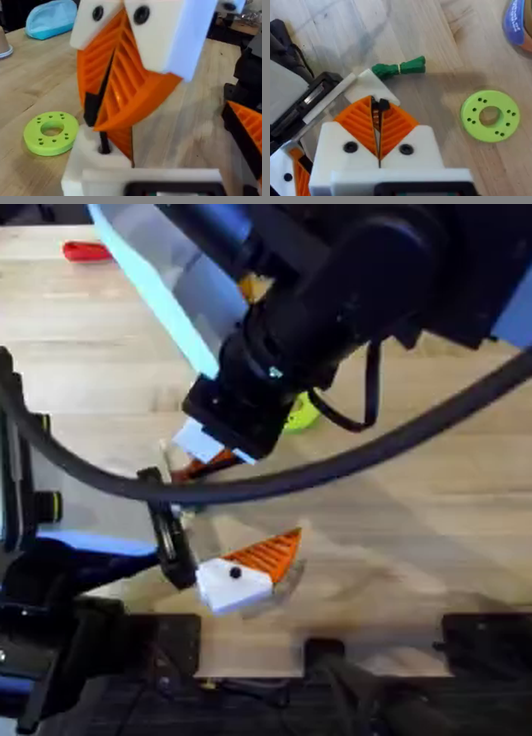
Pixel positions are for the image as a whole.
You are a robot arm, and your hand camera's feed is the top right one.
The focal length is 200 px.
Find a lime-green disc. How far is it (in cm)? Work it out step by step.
Location: (489, 115)
Edge pixels: (490, 90), (490, 142)
Span in pixels = 142 - 90 = 52 px
Physical span ≈ 8.8 cm
Depth = focal length * physical span / span in pixels = 200 * 8.8 / 52 = 33.8 cm
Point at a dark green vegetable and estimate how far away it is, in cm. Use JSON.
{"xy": [399, 68], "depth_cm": 34.6}
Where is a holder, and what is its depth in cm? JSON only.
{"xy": [373, 82], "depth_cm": 21.0}
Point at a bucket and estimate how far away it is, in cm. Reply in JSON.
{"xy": [524, 22], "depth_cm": 25.4}
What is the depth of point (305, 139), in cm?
42.2
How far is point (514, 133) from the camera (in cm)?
34.5
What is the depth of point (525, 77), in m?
0.334
